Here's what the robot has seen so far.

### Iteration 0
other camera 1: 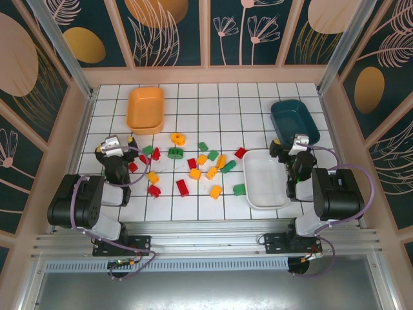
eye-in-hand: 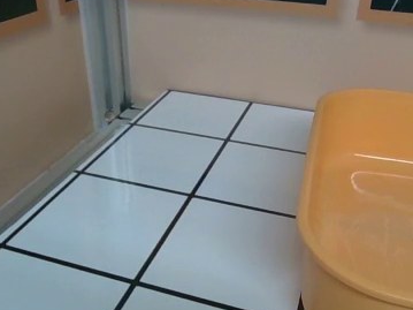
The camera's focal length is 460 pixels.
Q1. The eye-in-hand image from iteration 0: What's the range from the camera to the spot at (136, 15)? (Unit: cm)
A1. Approx. 51.7 cm.

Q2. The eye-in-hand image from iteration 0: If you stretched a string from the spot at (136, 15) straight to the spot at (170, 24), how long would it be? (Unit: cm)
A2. Approx. 4.1 cm.


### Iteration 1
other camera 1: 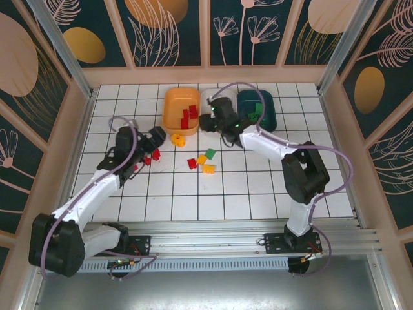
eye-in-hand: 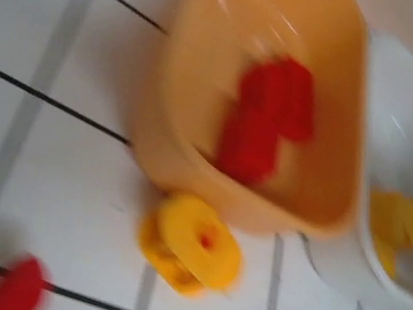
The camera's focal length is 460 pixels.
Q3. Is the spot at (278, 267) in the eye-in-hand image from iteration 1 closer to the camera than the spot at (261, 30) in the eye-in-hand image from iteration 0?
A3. Yes.

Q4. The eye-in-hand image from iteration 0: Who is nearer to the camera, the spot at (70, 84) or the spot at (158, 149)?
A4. The spot at (158, 149).

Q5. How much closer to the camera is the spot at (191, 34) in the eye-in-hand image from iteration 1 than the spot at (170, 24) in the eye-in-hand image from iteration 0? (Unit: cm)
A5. 15.7 cm.

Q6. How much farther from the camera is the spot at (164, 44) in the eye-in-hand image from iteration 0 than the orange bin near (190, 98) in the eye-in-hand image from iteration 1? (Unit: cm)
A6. 19.3 cm.

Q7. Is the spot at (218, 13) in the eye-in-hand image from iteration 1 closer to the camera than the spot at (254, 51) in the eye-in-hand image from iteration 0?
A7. Yes.

